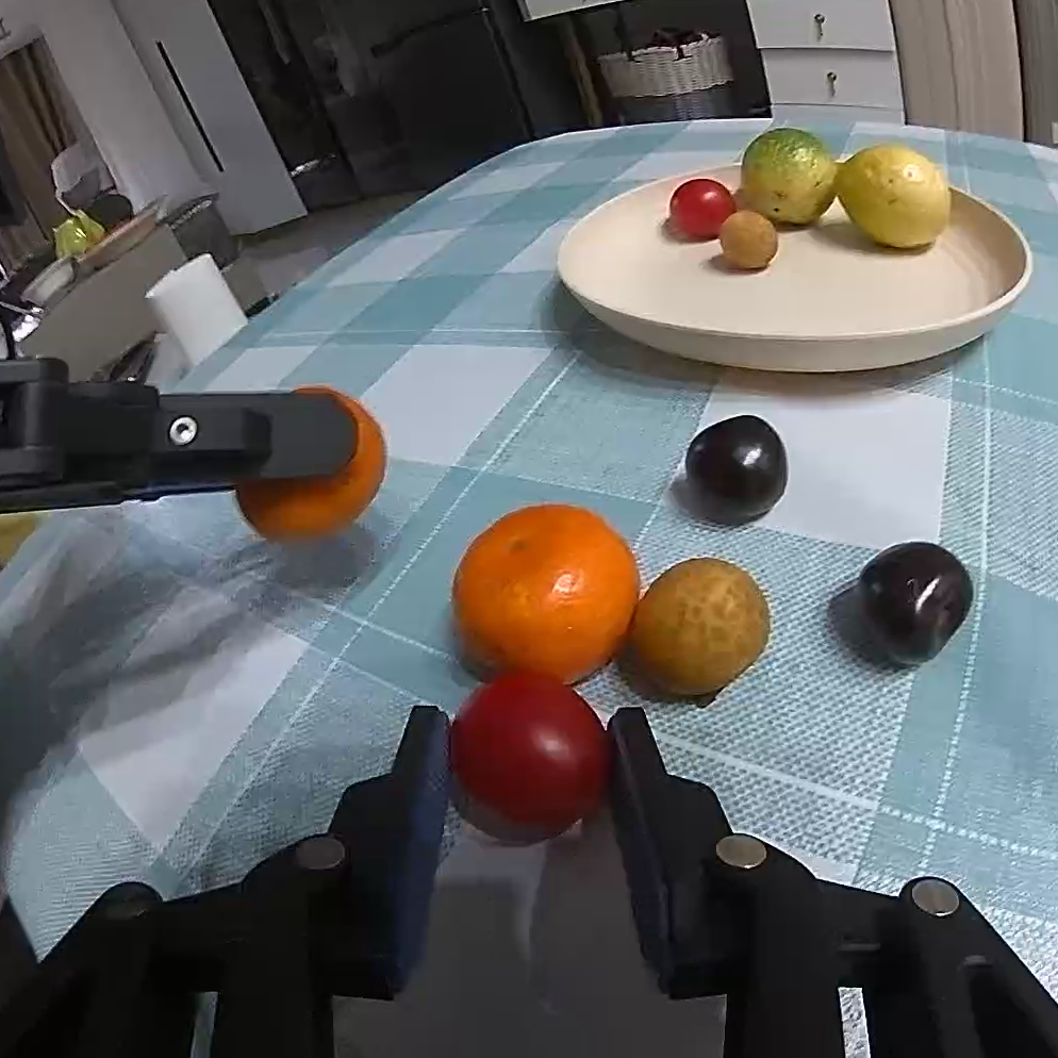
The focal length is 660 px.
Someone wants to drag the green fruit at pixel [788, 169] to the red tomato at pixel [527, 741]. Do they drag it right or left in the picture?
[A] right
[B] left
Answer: B
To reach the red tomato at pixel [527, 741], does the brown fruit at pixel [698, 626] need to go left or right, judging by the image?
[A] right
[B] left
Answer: B
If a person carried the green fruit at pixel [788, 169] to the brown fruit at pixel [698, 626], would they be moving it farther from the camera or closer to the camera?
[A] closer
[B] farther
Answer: A
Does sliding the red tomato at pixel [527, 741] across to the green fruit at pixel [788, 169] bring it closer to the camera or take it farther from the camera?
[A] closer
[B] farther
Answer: B
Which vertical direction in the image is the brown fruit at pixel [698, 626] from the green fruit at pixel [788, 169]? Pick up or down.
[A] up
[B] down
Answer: B
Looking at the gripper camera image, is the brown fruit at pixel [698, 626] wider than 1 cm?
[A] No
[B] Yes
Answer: B
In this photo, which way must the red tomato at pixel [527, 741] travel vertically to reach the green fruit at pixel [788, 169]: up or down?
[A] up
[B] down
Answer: A
